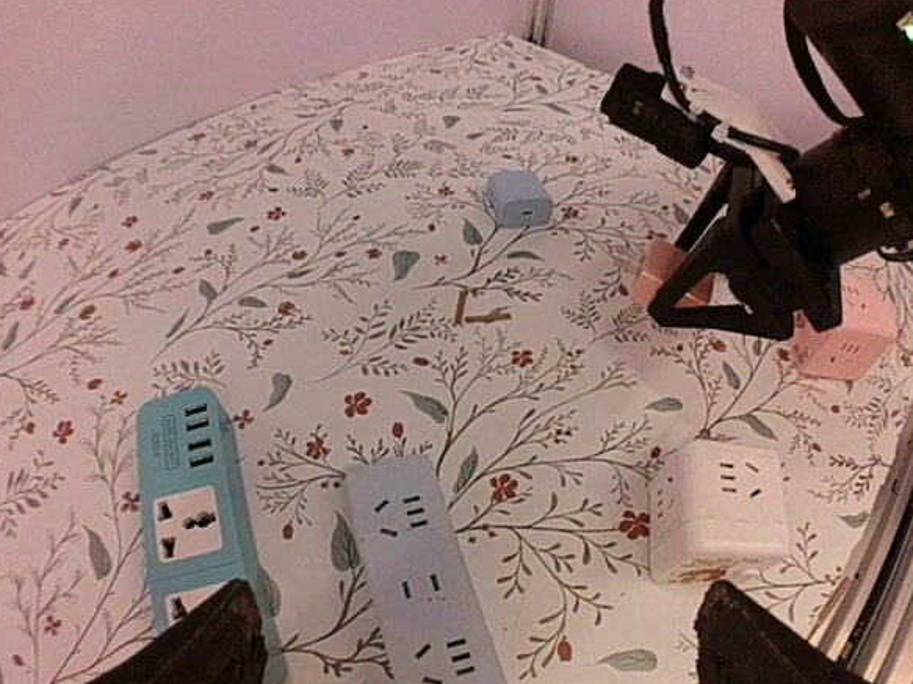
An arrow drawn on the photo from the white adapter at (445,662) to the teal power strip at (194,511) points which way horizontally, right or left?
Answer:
left
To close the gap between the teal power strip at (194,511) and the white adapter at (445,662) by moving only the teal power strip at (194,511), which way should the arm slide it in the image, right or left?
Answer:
right
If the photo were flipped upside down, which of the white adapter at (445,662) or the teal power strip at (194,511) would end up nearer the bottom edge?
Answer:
the teal power strip
